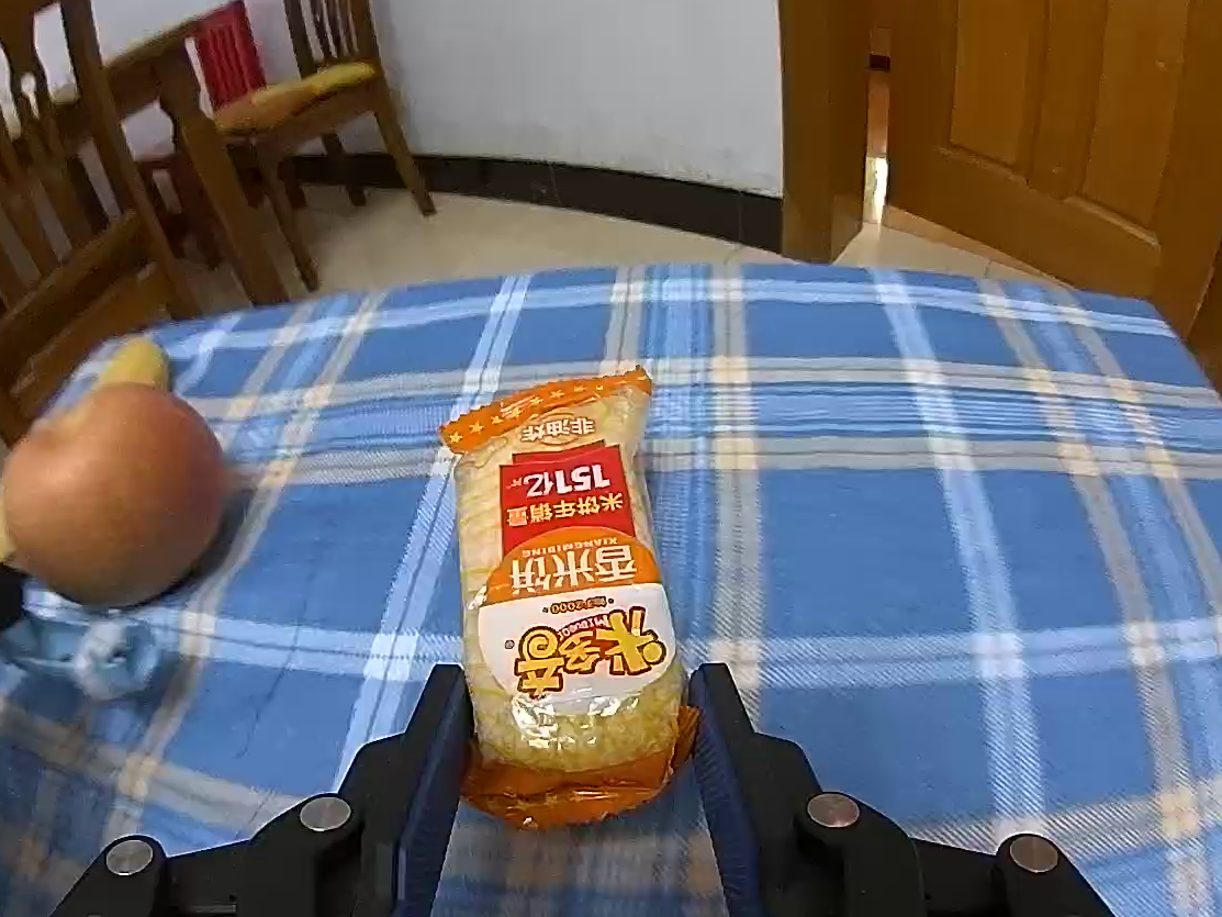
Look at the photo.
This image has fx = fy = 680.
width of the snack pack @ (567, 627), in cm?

3.6

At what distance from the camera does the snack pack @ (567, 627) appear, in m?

0.115

